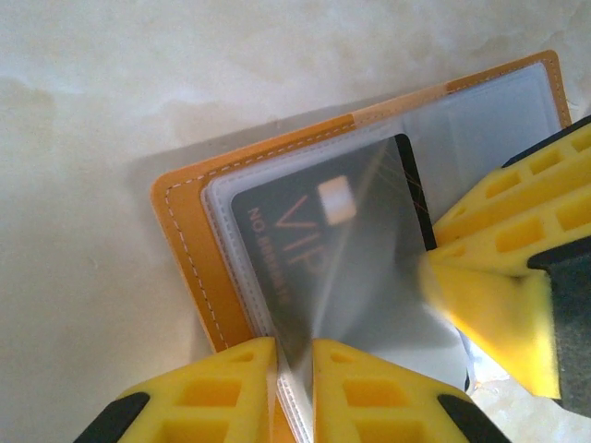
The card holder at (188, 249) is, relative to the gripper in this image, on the left.
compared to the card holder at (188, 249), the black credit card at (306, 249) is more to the right in this shot.
